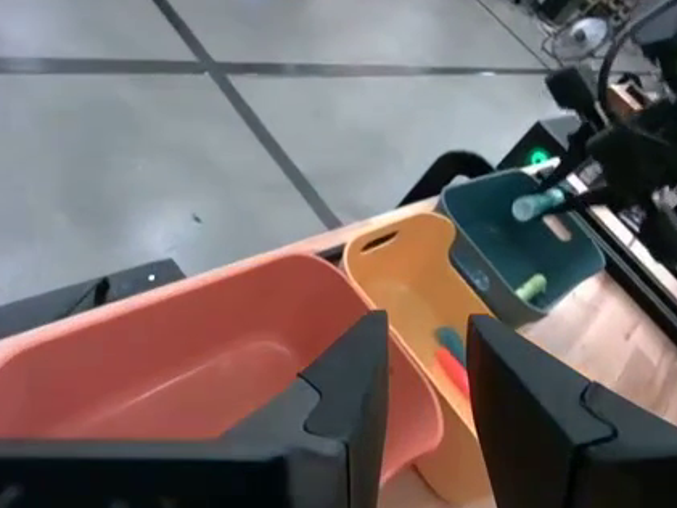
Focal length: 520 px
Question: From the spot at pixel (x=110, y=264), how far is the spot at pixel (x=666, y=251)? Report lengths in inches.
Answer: Close to 49 in.

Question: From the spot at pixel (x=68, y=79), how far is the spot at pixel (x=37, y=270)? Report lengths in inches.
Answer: Close to 29 in.

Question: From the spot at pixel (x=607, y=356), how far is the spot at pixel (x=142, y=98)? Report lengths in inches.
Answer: Close to 66 in.

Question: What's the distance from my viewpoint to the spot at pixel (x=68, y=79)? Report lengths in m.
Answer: 1.68 m, roughly.

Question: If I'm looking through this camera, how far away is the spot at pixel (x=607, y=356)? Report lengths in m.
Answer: Close to 0.57 m.

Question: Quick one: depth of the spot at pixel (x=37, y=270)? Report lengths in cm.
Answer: Somewhere near 125 cm.

